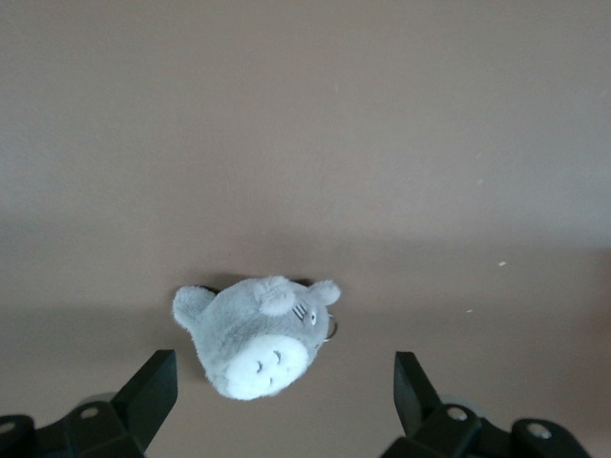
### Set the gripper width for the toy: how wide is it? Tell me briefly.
About 9.1 cm.

